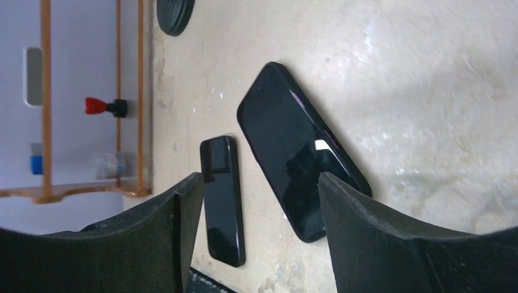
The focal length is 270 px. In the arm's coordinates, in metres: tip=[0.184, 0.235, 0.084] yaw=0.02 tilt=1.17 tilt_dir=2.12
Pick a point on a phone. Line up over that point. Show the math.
Phone: at (297, 149)
Spot straight below the gripper: (341, 172)
Gap right in the image ≈ -0.033 m
Gap up in the image ≈ 0.018 m
Image right, in the arm's axes = (cos(yaw), sin(yaw)) = (cos(0.02), sin(0.02)) = (1.000, 0.020)
Image up, in the arm's axes = (-sin(yaw), cos(yaw)) = (-0.020, 1.000)
Move = gap right × image right + gap up × image up = -0.033 × (1.000, 0.020) + 0.018 × (-0.020, 1.000) = (-0.033, 0.017) m
Goal = tip + move = (0.184, 0.235) + (-0.033, 0.017) = (0.151, 0.252) m
Distance to move = √((-0.033)² + 0.017²) = 0.037 m
Already lined up (within 0.02 m)? 0.037 ≥ 0.02, so no
